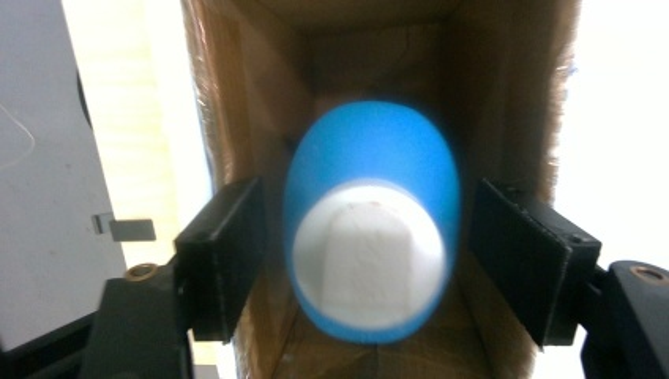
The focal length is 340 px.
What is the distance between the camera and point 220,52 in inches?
4.02

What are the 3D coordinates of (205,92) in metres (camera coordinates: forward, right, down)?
(0.098, -0.037, -0.028)

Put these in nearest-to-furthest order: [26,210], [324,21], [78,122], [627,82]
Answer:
[324,21] → [627,82] → [78,122] → [26,210]

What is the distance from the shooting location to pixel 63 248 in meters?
1.134

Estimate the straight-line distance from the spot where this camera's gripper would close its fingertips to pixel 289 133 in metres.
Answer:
0.084

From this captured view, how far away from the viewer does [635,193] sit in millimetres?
240

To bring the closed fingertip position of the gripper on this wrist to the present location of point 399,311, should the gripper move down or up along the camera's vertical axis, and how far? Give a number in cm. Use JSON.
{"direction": "down", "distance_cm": 2.7}

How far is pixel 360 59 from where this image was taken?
247mm

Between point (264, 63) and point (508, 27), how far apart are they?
0.092m

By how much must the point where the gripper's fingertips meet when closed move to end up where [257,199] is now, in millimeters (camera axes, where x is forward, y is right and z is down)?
(-17, -31, -5)

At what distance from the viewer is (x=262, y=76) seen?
138 millimetres

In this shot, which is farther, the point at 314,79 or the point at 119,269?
the point at 119,269

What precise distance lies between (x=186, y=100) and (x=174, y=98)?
1.1 centimetres

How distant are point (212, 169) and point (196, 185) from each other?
0.231 meters

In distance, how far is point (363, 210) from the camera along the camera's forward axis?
7.8 cm

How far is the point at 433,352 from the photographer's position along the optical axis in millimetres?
139

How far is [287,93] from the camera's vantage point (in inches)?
6.94

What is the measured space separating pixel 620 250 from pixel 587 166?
7.0 cm

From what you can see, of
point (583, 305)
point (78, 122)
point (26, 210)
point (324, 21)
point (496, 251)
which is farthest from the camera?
point (26, 210)

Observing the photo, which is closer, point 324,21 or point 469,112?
point 469,112

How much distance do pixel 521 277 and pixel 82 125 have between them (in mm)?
1244

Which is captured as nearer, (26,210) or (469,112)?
(469,112)

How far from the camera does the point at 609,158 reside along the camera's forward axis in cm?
23.7

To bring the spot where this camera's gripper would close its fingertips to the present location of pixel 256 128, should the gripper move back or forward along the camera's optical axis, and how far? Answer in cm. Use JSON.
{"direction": "forward", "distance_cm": 1.8}

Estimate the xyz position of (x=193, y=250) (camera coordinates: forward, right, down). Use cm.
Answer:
(6.8, -2.8, 1.2)

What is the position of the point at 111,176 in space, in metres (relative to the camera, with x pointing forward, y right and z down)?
(0.315, -0.207, -0.013)

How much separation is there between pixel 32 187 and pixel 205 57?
1.357 metres
